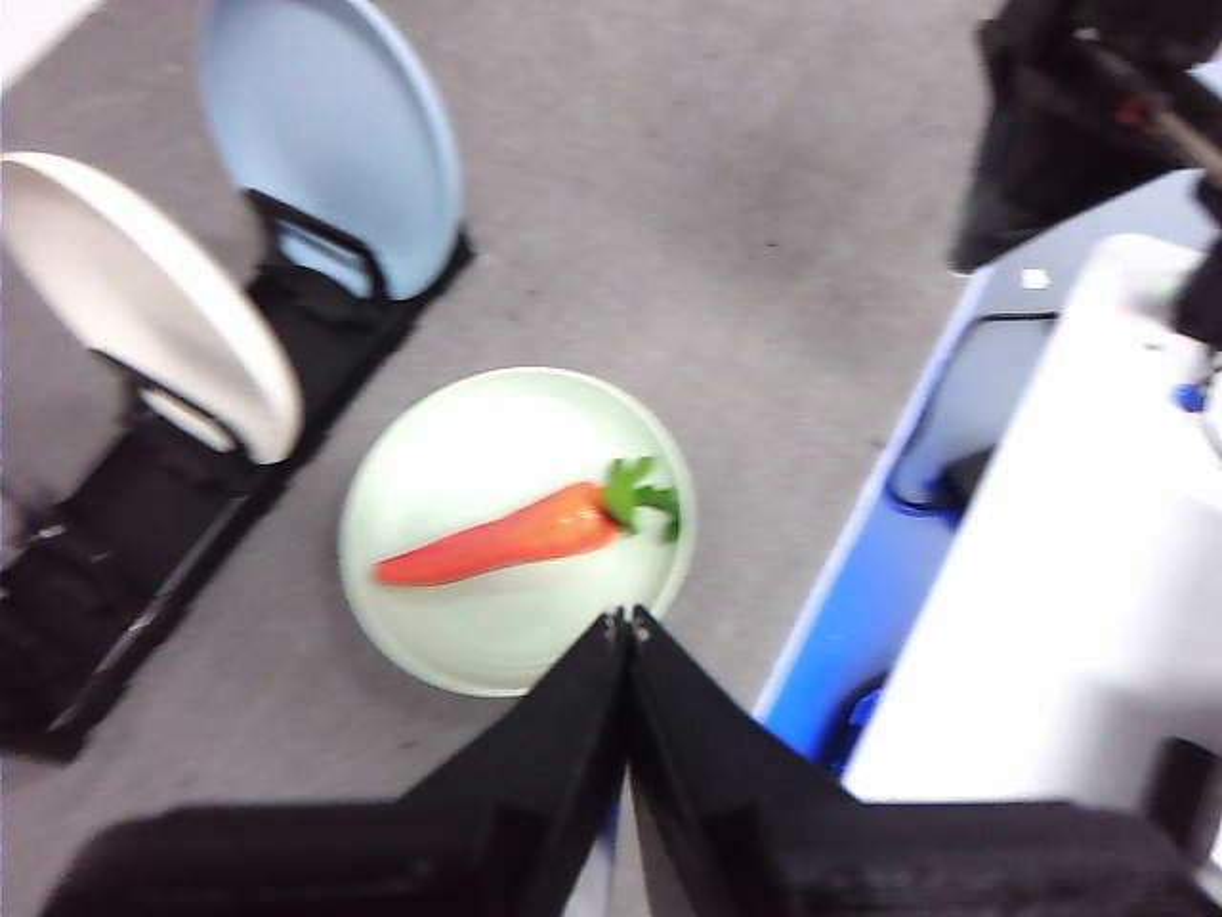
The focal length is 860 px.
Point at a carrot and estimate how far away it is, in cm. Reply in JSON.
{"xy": [579, 516], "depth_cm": 47.7}
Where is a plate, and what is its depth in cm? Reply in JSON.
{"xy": [503, 438], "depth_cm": 53.2}
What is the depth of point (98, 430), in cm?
58.2
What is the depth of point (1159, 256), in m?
0.545
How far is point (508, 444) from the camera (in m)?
0.531
